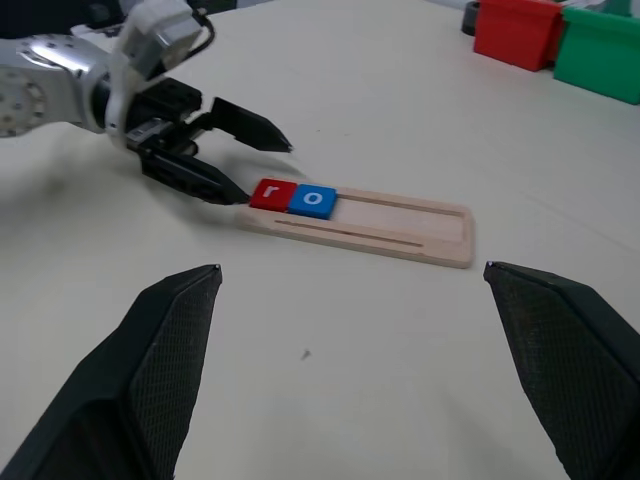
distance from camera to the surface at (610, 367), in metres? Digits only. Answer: 0.060
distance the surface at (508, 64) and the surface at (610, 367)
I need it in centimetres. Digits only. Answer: 58.0
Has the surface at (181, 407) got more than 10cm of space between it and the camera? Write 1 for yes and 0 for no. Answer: 0
